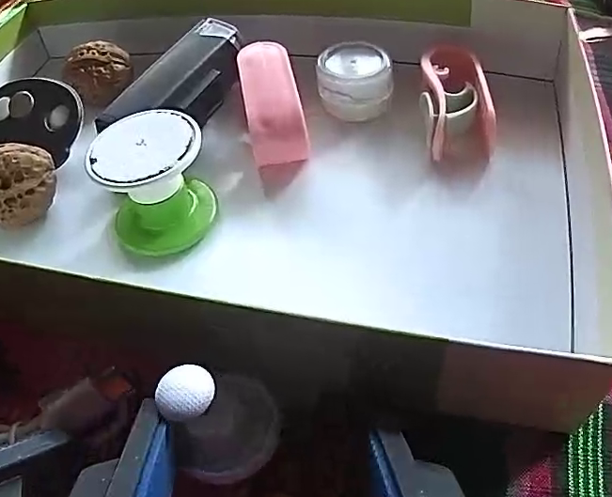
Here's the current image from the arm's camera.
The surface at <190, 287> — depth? 162 mm.
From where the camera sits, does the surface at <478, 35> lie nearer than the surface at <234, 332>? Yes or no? No.
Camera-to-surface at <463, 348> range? 105 mm.
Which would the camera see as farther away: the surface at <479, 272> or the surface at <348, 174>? The surface at <348, 174>.
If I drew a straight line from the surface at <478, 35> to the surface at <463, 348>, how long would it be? 144 mm.
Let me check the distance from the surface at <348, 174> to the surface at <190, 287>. 63 mm.
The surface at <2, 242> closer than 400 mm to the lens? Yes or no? Yes.
